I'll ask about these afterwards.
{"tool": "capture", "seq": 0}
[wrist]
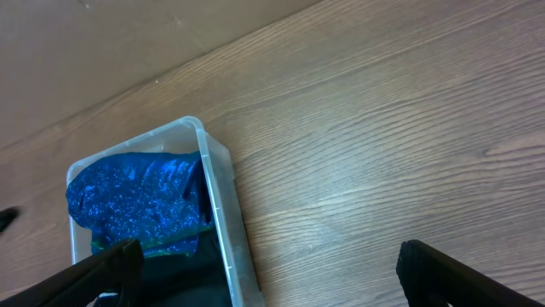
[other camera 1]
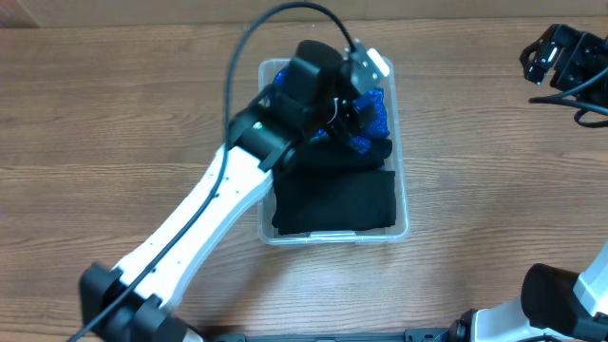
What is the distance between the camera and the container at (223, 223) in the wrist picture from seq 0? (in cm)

38.8 cm

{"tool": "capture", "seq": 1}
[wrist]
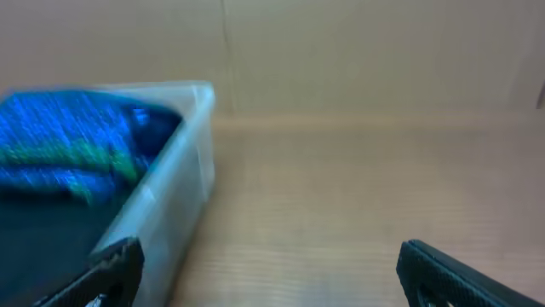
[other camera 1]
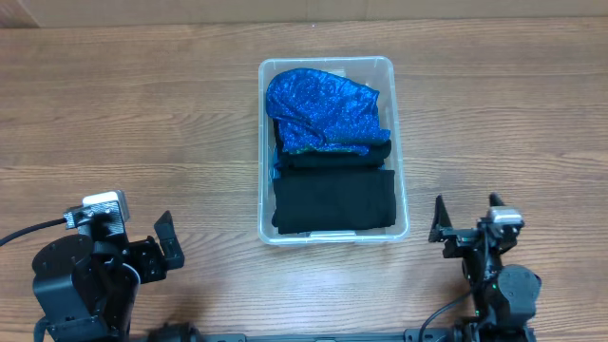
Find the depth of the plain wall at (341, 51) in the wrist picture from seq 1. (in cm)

56.6 cm

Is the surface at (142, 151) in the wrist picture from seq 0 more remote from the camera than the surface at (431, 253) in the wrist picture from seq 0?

yes

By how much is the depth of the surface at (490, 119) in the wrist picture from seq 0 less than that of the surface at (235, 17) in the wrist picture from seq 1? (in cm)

11.8 cm

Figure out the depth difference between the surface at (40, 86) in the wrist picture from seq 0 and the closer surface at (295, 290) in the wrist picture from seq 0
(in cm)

12.2 cm

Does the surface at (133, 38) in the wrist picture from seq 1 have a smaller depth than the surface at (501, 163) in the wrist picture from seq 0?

no

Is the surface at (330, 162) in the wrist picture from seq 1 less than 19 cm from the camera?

no

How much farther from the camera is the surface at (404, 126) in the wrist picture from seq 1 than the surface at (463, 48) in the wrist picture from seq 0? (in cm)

8.5 cm

